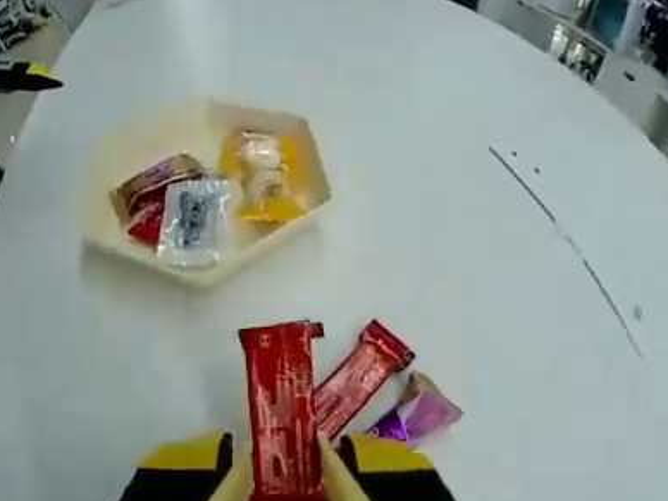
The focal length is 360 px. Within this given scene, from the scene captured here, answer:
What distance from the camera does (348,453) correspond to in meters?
0.09

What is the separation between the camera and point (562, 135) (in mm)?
467

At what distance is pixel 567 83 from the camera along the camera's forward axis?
2.140 ft

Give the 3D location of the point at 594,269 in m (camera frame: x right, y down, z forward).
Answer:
(0.269, 0.013, 0.302)

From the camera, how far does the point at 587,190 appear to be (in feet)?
1.27

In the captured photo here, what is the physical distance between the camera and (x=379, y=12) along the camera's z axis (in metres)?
0.74

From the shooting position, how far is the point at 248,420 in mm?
194

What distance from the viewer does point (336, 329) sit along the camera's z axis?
23.8cm

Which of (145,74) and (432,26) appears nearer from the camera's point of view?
(145,74)

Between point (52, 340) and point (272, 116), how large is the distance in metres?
0.28

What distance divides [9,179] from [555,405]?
0.60 m

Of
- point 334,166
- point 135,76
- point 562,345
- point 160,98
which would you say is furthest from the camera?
point 135,76

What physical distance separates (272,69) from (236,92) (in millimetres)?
83

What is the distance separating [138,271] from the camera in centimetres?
24.8

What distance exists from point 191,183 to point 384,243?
0.16 metres

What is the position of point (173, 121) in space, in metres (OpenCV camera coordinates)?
(-0.162, -0.137, 0.333)

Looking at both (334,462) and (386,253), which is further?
(386,253)

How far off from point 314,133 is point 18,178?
1.163 feet

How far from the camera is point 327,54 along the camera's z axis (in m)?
0.52

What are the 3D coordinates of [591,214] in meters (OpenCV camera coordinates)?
(0.312, -0.049, 0.356)

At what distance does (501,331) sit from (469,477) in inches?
4.38

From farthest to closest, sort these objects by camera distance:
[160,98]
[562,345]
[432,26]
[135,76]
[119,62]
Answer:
[432,26] > [119,62] > [135,76] > [160,98] > [562,345]

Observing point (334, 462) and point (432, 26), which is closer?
point (334, 462)
